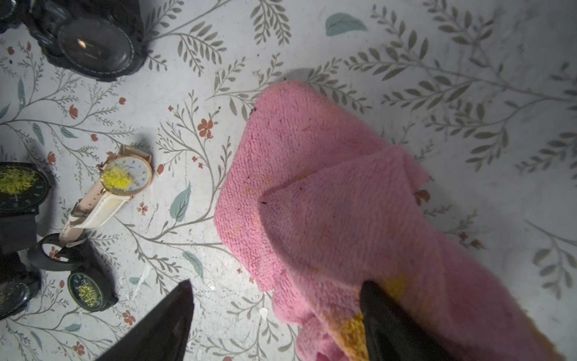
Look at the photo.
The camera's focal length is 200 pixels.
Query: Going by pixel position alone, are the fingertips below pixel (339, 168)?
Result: Yes.
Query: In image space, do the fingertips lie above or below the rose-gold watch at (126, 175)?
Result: Below.
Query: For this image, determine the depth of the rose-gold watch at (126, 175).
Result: 6 in.
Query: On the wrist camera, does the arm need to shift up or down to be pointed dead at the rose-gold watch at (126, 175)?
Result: Up.
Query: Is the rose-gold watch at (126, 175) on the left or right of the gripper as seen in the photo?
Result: Left.
